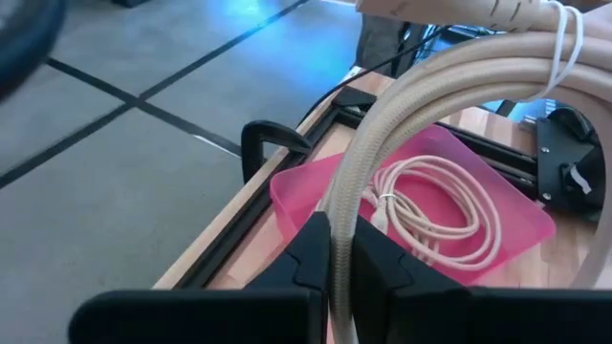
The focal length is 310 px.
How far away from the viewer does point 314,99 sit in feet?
6.83

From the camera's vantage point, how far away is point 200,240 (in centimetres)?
34.2

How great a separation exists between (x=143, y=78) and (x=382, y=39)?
156.8cm

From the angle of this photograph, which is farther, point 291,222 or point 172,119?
point 172,119

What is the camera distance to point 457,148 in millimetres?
393

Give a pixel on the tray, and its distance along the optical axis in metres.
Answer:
(521, 215), 0.343 metres

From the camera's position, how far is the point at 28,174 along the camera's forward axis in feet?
4.79

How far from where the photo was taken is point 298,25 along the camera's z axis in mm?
2857

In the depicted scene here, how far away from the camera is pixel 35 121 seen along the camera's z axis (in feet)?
5.59

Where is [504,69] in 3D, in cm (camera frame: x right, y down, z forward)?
(5.3, -2.9, 8.4)

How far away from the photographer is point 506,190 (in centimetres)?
35.5

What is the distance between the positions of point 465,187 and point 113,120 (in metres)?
1.94

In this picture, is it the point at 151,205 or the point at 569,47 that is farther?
the point at 151,205

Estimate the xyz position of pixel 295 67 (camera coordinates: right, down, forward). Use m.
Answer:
(-0.099, -0.821, 2.352)

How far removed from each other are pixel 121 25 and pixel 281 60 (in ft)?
4.61

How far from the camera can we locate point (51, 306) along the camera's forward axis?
3.554 ft

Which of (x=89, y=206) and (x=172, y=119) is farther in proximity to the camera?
(x=172, y=119)

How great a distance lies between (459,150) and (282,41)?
2.51m
